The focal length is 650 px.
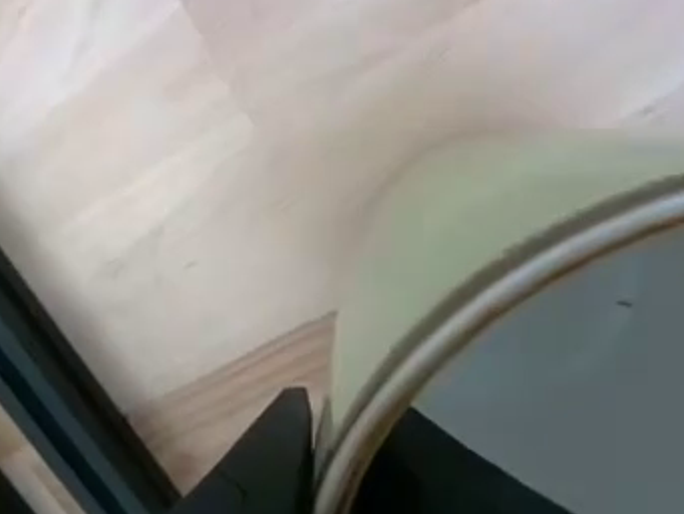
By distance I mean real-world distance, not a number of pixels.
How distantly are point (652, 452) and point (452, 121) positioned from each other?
9.0 cm

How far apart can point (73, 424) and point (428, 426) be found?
0.140 m

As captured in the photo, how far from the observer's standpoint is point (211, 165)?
0.587 feet

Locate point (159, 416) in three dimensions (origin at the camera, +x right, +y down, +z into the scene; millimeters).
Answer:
(-59, 52, 202)

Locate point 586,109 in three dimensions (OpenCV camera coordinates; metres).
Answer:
(0.059, -0.036, 0.170)

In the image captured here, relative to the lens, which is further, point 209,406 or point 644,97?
point 209,406

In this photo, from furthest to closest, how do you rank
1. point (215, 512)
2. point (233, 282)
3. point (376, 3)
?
point (233, 282) → point (376, 3) → point (215, 512)

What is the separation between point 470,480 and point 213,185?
128 mm

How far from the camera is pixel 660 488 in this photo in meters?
0.135

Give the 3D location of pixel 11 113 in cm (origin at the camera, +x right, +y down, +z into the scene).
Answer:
(-9.4, -4.1, 17.8)

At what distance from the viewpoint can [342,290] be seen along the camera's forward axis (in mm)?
186

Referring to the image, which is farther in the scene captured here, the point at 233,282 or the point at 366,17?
the point at 233,282

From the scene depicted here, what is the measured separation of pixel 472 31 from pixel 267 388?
113 millimetres

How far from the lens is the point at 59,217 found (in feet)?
0.610

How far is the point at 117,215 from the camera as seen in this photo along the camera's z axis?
0.184 meters

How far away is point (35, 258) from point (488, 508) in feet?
0.549

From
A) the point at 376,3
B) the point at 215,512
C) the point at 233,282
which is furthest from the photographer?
the point at 233,282

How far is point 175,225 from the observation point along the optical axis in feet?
0.604

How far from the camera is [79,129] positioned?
0.178 metres

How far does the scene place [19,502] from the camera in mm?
212

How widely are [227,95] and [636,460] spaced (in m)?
0.130

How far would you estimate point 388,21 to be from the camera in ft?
0.546

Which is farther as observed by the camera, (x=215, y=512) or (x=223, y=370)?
(x=223, y=370)
